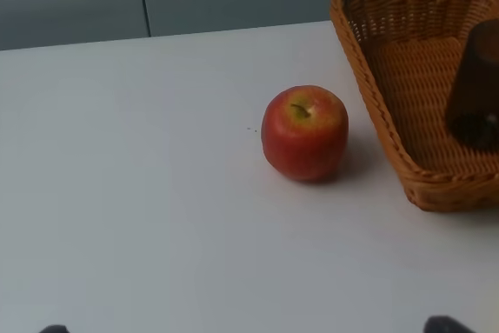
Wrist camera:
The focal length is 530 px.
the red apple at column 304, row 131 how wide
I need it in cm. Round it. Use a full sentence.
The physical width of the red apple at column 304, row 131 comes out to 8 cm.
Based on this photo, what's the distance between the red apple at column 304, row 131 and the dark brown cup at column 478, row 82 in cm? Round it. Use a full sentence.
The straight-line distance between the red apple at column 304, row 131 and the dark brown cup at column 478, row 82 is 16 cm.
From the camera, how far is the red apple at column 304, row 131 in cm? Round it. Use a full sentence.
The image puts the red apple at column 304, row 131 at a depth of 45 cm.
